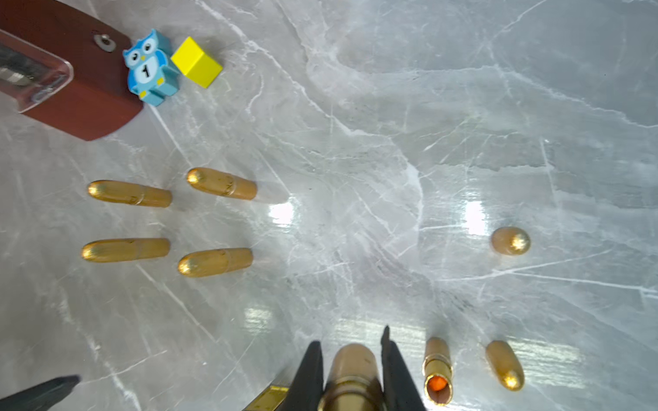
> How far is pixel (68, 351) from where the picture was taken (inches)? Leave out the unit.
14.1
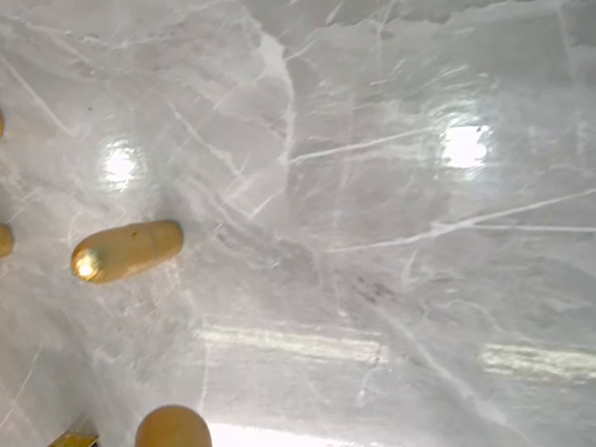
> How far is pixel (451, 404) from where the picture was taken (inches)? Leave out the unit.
8.7
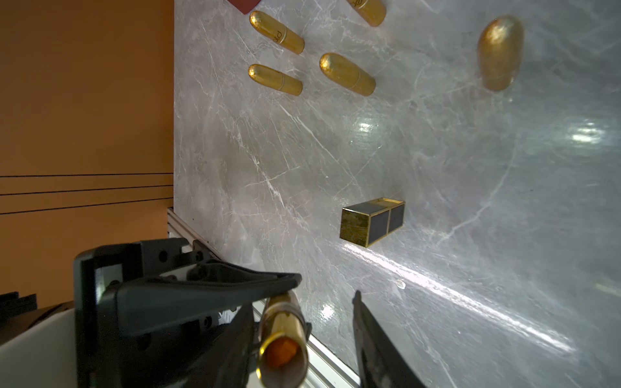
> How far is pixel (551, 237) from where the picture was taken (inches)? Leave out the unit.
5.6
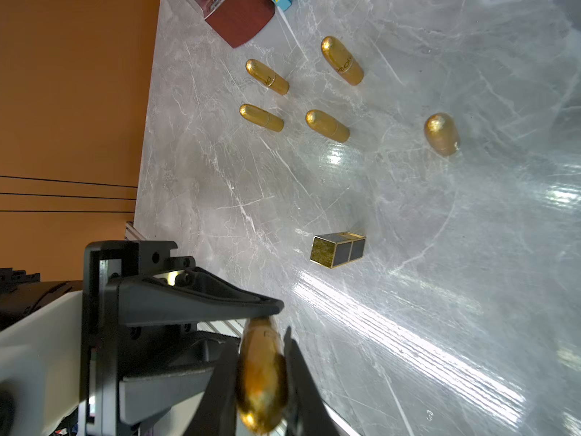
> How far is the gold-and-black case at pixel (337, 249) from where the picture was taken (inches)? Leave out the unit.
8.9
